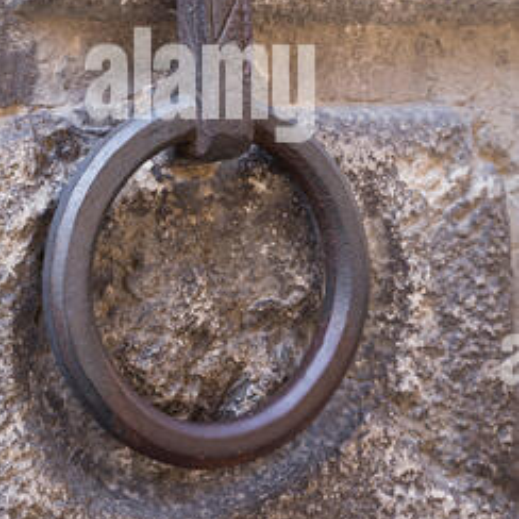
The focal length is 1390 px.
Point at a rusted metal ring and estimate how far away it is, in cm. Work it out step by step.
Location: (96, 358)
Edges: (45, 260), (356, 349)
Span in pixels = sqrt((356 - 45)**2 + (349 - 260)**2) = 323 px
True span ~ 17.0 cm
Distance from the camera = focal length * true span / span in pixels = 1390 * 17.0 / 323 = 73.2 cm
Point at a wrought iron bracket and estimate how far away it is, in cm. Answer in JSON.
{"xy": [122, 152], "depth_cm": 73.1}
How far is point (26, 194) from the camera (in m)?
0.758
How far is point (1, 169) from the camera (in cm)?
75.5
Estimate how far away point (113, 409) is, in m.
0.711
